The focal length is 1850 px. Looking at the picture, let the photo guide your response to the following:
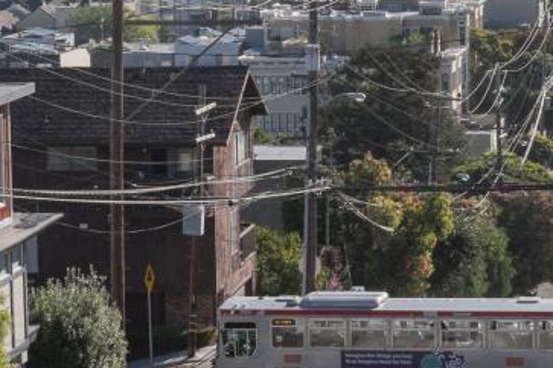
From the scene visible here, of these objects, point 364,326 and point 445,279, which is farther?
point 445,279

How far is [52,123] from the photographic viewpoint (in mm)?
53355

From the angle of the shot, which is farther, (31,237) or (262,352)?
(262,352)

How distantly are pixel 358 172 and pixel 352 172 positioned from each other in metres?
0.38

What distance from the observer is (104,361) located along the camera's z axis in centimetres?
3709

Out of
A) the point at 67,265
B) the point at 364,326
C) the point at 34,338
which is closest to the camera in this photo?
the point at 34,338

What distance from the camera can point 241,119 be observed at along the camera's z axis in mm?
58688

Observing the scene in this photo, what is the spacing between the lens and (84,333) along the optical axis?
36.9m

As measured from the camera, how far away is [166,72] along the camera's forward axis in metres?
57.7

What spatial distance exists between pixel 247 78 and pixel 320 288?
6.87 meters

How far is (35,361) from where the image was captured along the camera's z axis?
36.7 metres

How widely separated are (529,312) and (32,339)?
12.4m

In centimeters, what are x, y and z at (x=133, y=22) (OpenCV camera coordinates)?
(-379, -430, 4889)

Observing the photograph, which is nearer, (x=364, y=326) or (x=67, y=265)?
(x=364, y=326)

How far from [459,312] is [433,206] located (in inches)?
642

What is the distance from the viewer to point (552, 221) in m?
73.5

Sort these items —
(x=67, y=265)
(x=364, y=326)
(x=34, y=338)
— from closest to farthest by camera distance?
(x=34, y=338) → (x=364, y=326) → (x=67, y=265)

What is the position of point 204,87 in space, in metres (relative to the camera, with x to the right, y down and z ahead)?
(-2.14, -2.89, 55.18)

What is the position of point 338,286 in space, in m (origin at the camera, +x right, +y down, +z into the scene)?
(1.99, 3.28, 59.19)

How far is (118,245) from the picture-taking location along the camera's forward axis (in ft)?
124

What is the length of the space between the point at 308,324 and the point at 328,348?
0.74 m

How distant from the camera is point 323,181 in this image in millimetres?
50120

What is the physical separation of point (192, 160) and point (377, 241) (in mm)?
8677
